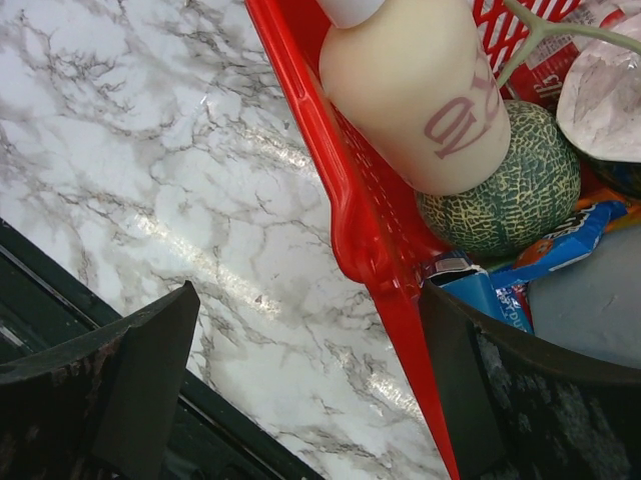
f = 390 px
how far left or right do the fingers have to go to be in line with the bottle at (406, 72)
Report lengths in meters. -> 0.042 meters right to line up with the bottle at (406, 72).
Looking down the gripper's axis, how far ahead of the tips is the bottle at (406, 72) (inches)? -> Roughly 3.3 inches ahead of the tips.
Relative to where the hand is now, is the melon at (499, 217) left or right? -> Hmm, right.
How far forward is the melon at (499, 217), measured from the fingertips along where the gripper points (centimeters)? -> I'd say 10.1 centimeters.
